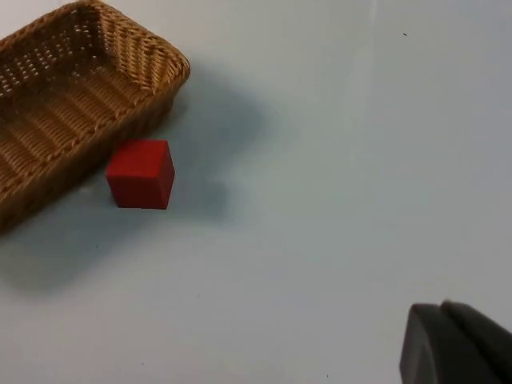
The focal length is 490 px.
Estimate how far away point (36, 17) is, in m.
0.722
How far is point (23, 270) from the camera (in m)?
0.451
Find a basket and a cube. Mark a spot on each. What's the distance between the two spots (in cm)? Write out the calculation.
Basket: at (73, 72), depth ≈ 61.0 cm
Cube: at (142, 173), depth ≈ 45.2 cm
Offset across the image ≈ 18.2 cm
Depth offset = 61.0 - 45.2 = 15.8 cm
Straight-line distance = √(offset across the image² + depth offset²) = √(18.2² + 15.8²) = 24.1 cm
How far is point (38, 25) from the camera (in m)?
0.560
